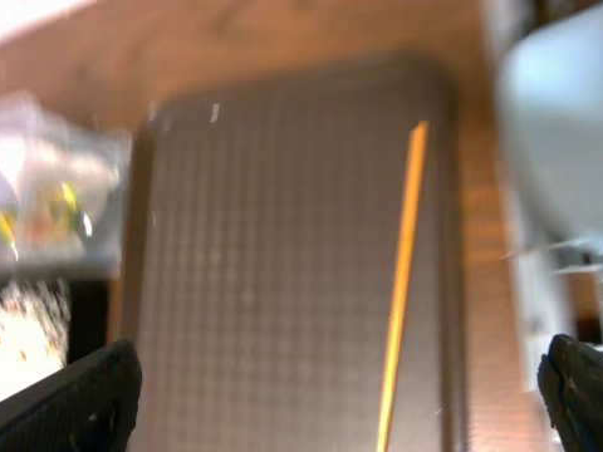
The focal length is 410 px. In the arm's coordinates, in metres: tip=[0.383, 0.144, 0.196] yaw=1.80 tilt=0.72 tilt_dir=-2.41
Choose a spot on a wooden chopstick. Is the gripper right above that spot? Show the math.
Wooden chopstick: at (417, 146)
Spot straight below the gripper: (448, 326)
Offset right in the picture ~ -0.018 m
Offset up in the picture ~ 0.130 m
Picture right, in the arm's axes = (cos(yaw), sin(yaw)) = (cos(1.80), sin(1.80)) = (-0.227, 0.974)
Picture up, in the arm's axes = (-sin(yaw), cos(yaw)) = (-0.974, -0.227)
Move = offset right * picture right + offset up * picture up = -0.018 * (-0.227, 0.974) + 0.130 * (-0.974, -0.227) = (-0.123, -0.047) m
Goal = tip + move = (0.383, 0.144) + (-0.123, -0.047) = (0.260, 0.097) m
Distance to move = sqrt((-0.123)**2 + (-0.047)**2) = 0.132 m
Lined up (within 0.02 m)? 0.132 >= 0.02, so no
